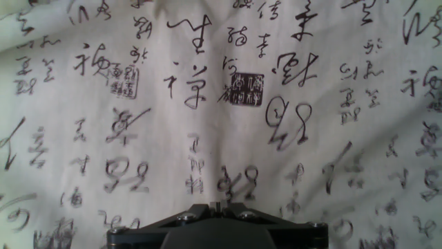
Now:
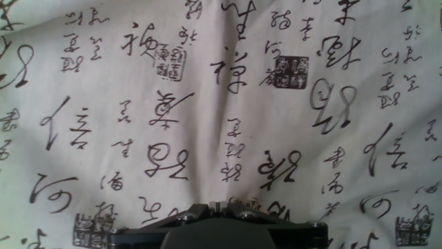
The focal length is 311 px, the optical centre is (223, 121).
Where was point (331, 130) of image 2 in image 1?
[287, 147]
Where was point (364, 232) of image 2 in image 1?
out of view
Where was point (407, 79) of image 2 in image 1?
[369, 94]
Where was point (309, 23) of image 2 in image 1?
[266, 39]
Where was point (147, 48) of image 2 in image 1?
[99, 68]
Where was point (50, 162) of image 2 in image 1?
[9, 182]
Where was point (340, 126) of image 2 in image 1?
[297, 143]
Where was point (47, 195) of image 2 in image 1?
[7, 213]
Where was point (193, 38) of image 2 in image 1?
[144, 56]
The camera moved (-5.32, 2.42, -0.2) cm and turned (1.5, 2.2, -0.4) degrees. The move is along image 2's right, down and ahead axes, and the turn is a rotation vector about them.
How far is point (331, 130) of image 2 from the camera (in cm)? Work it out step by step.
Match in image 1: (287, 147)
Lens distortion: small
Corrected for the turn = (287, 147) rotated by (-1.5, -2.2, 0.4) degrees = (275, 155)
Parallax in x = 275 - 331 = -56 px
Pixels from centre = 275 - 223 = 52 px
Depth = (focal length * move right - pixels from centre * move ahead) / parallax = (311 * (-5.32) - 52 * (-0.2)) / (-56) = (-1654.52 - (-10.4)) / (-56) = -1644.12 / (-56) = 29.4 cm
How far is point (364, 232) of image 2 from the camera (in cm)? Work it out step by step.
Match in image 1: out of view, so can't triangulate
Depth by eye ≈ 29.1 cm
